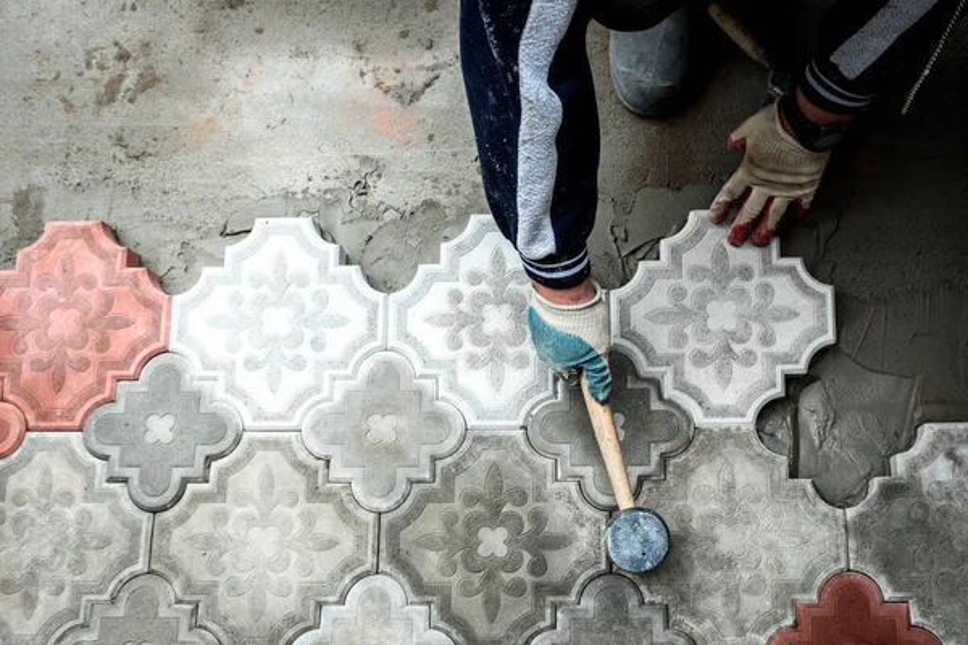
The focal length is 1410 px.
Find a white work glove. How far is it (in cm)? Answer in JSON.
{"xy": [768, 178], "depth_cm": 175.5}
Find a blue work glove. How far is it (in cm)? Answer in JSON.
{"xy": [573, 339], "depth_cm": 166.4}
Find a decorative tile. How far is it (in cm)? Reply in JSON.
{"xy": [721, 323], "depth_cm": 178.6}
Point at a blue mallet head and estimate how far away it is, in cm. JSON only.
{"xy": [638, 540], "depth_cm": 168.4}
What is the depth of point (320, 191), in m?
1.866
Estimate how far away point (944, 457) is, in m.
1.736
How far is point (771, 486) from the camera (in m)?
1.738
